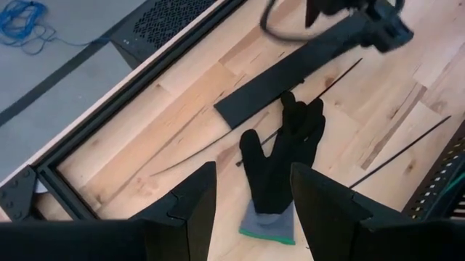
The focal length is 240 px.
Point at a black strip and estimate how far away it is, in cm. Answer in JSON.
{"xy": [237, 107], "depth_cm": 39.3}
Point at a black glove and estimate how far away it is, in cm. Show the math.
Location: (299, 135)
Opposite edges: (256, 212), (294, 97)
Size in the image = √((294 - 256)² + (212 - 97)²) = 121 px
True size ≈ 19.4 cm
Depth = focal length × true size / size in the image = 240 × 19.4 / 121 = 38.5 cm
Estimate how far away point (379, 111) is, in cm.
39.8
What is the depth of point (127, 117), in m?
0.388
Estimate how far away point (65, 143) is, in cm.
36.1
